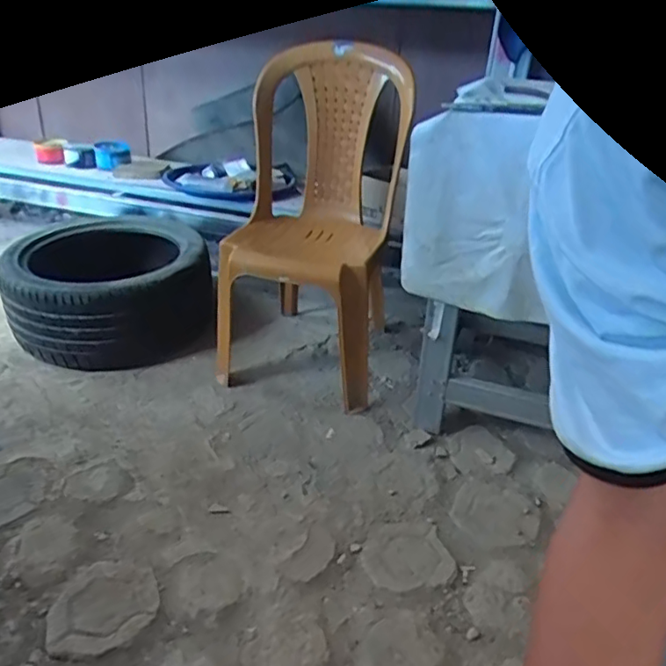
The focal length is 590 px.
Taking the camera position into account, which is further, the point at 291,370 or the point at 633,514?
the point at 291,370

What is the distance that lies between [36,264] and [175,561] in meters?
1.341

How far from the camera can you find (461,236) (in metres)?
1.272

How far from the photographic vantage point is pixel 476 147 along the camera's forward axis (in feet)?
3.903

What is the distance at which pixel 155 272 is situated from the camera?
1710mm

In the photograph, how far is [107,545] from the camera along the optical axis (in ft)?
3.979

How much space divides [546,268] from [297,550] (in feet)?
3.364

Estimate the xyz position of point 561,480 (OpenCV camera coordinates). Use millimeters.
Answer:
(542, 348, 1405)

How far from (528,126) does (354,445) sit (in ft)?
2.792

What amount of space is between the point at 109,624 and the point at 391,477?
663 mm

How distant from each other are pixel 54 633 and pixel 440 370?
0.970 m

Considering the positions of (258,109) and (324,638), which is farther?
(258,109)

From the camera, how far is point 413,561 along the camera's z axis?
1.197m

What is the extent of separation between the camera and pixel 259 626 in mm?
1074

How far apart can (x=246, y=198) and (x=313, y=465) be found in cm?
121.0

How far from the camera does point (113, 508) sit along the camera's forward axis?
129.8cm

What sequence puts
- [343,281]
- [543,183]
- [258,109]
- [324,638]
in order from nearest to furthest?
[543,183]
[324,638]
[343,281]
[258,109]

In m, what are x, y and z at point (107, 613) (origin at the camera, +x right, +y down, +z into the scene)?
(-0.412, 0.513, 1.085)

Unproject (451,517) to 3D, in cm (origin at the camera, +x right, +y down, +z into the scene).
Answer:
(26.0, 40.6, 130.8)

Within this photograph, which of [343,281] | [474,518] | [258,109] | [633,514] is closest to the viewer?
[633,514]

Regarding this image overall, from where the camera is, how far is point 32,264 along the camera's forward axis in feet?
6.848

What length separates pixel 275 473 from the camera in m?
1.423
